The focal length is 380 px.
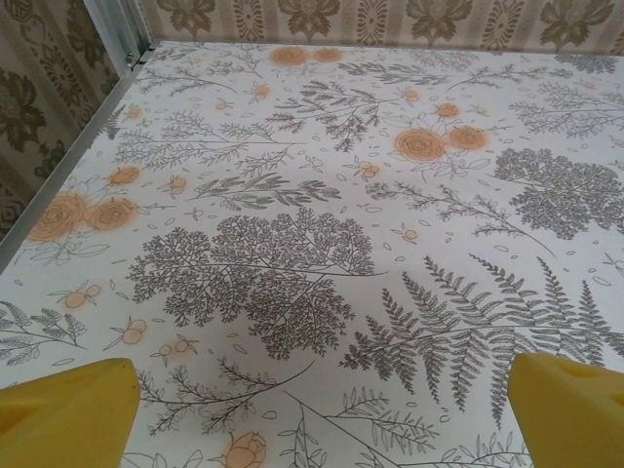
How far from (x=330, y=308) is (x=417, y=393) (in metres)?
0.066

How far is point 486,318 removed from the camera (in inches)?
8.66

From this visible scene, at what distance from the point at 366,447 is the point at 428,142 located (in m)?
0.231

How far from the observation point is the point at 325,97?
35.4 cm

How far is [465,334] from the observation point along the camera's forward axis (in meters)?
0.215

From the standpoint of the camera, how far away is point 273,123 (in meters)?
0.332

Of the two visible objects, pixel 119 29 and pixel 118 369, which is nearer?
pixel 118 369

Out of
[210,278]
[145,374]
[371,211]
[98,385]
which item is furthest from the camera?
[371,211]

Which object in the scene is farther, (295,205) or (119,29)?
(119,29)

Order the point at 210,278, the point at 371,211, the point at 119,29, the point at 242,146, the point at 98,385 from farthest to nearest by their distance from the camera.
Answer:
the point at 119,29
the point at 242,146
the point at 371,211
the point at 210,278
the point at 98,385

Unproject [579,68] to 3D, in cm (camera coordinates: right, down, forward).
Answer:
(26.4, -16.6, 37.6)

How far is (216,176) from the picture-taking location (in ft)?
0.964

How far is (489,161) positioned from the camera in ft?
0.978

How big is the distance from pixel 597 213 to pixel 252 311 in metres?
0.248

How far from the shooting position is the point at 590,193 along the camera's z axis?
276 mm

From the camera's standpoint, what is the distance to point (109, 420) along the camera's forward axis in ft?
0.275

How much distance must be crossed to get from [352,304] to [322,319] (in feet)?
0.067

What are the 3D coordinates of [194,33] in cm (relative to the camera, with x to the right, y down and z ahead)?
(-14.8, -24.6, 46.1)

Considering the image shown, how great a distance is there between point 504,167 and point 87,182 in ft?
1.066

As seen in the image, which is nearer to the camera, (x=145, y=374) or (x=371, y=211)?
(x=145, y=374)

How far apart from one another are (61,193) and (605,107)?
1.521 feet

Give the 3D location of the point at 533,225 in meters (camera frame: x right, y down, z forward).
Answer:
(0.150, -0.006, 0.259)

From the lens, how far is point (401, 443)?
0.183m
